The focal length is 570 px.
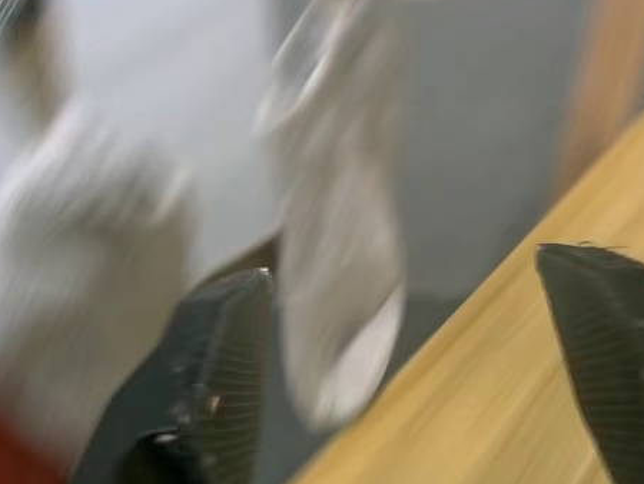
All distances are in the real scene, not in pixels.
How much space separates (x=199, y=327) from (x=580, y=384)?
61 mm

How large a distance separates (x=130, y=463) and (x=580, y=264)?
70 mm

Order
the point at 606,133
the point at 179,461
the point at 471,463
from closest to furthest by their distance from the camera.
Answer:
the point at 179,461
the point at 471,463
the point at 606,133

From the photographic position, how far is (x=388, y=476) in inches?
10.01

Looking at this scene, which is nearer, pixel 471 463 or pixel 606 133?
pixel 471 463

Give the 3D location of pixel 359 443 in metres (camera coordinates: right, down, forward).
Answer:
(0.019, 0.096, 0.267)

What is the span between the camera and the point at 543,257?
105 mm

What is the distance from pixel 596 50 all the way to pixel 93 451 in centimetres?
46.5

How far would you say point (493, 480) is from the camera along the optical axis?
0.248m

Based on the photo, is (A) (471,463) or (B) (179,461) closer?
(B) (179,461)

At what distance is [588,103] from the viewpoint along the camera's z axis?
1.463 feet

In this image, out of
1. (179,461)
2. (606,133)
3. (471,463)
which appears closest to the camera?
(179,461)

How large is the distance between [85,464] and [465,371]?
0.252m

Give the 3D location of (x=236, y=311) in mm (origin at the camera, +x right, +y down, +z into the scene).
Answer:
(-12, 10, 84)

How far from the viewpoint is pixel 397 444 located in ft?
0.868

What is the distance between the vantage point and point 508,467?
0.252 meters

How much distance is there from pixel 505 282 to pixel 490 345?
1.96 inches

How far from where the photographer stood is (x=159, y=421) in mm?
66

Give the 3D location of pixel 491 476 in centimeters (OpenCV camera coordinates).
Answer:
(7.8, 10.8, 25.0)

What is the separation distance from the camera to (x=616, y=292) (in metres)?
0.075

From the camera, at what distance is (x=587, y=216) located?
37.6cm
